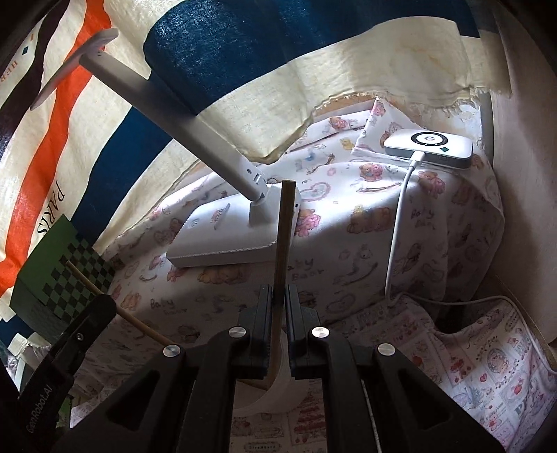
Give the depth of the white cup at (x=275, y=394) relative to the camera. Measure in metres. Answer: 0.129 metres
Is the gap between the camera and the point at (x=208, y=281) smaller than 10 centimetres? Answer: no
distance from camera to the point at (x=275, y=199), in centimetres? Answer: 16.0 centimetres
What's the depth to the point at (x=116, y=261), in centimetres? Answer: 26.3 centimetres
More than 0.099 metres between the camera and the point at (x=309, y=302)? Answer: yes
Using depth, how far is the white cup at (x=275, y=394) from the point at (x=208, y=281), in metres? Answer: 0.108 metres
